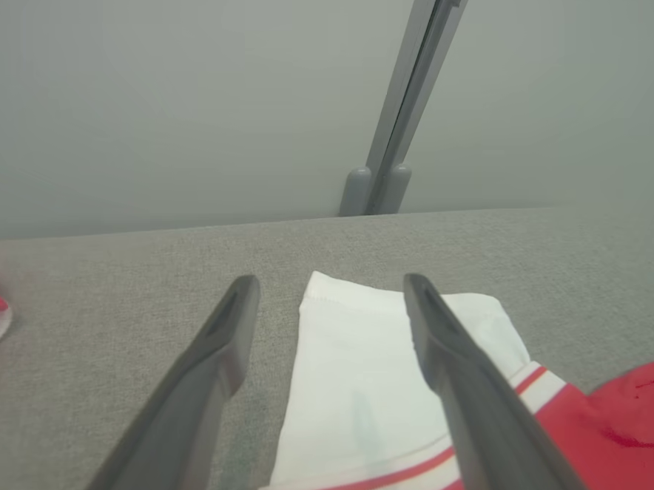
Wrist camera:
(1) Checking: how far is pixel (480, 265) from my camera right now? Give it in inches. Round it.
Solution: 10
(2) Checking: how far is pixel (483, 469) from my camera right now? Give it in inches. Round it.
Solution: 2
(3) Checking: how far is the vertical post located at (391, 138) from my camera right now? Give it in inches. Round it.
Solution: 22
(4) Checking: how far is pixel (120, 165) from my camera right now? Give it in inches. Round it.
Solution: 18
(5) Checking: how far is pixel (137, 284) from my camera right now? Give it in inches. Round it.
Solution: 8
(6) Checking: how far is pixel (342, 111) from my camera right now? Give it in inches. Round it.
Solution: 19
